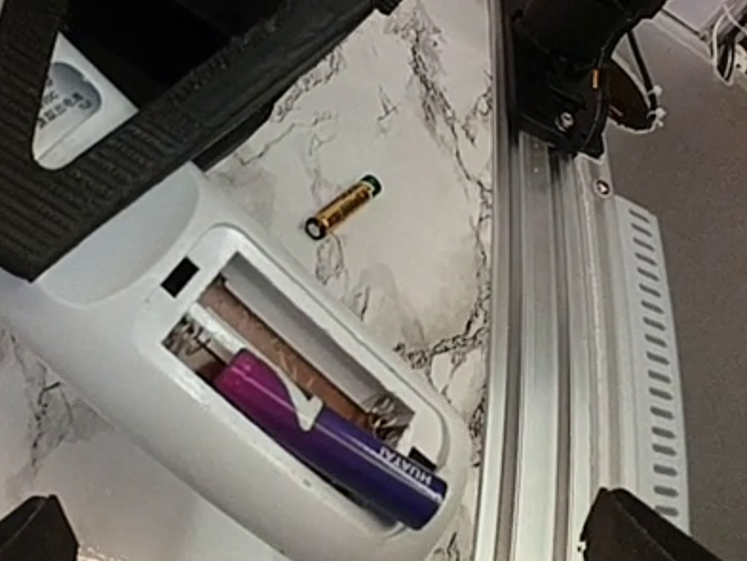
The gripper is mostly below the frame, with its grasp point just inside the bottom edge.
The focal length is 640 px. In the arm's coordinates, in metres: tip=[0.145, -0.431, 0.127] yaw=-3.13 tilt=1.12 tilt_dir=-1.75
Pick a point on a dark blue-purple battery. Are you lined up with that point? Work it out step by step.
Dark blue-purple battery: at (324, 442)
Where the gripper would land if lowered straight down: (311, 545)
Gap right in the image ~ -0.002 m
Gap up in the image ~ 0.015 m
Image right, in the arm's axes = (cos(yaw), sin(yaw)) = (cos(-3.13), sin(-3.13)) = (-1.000, -0.012)
Image up, in the arm's axes = (-sin(yaw), cos(yaw)) = (0.012, -1.000)
Move = gap right * image right + gap up * image up = -0.002 * (-1.000, -0.012) + 0.015 * (0.012, -1.000) = (0.002, -0.015) m
Goal = tip + move = (0.145, -0.431) + (0.002, -0.015) = (0.147, -0.446) m
Distance to move = sqrt(0.002**2 + (-0.015)**2) = 0.015 m
Lined up (within 0.02 m)? 0.015 < 0.02, so yes
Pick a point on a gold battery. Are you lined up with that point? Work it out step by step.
Gold battery: at (344, 206)
Where the gripper would land if lowered straight down: (311, 545)
Gap right in the image ~ 0.048 m
Gap up in the image ~ 0.153 m
Image right, in the arm's axes = (cos(yaw), sin(yaw)) = (cos(-3.13), sin(-3.13)) = (-1.000, -0.012)
Image up, in the arm's axes = (-sin(yaw), cos(yaw)) = (0.012, -1.000)
Move = gap right * image right + gap up * image up = 0.048 * (-1.000, -0.012) + 0.153 * (0.012, -1.000) = (-0.046, -0.154) m
Goal = tip + move = (0.145, -0.431) + (-0.046, -0.154) = (0.099, -0.585) m
Distance to move = sqrt((-0.046)**2 + (-0.154)**2) = 0.161 m
Lined up (within 0.02 m)? 0.161 >= 0.02, so no
